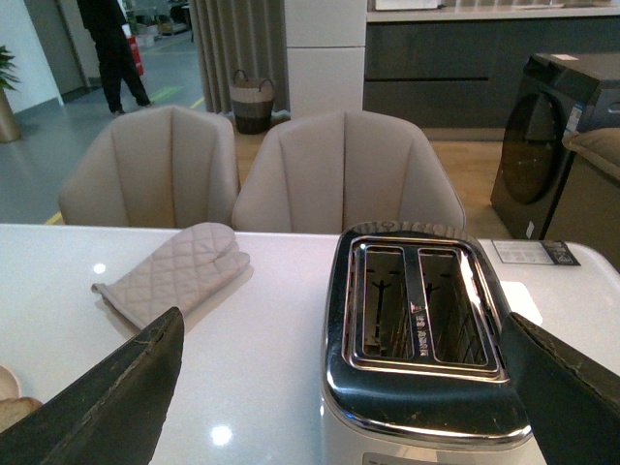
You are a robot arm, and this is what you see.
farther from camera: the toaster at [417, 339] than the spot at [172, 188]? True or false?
False
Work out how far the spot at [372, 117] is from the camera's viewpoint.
87.1 cm
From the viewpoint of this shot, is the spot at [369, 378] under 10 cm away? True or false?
False
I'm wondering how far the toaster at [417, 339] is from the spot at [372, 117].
67.5 cm
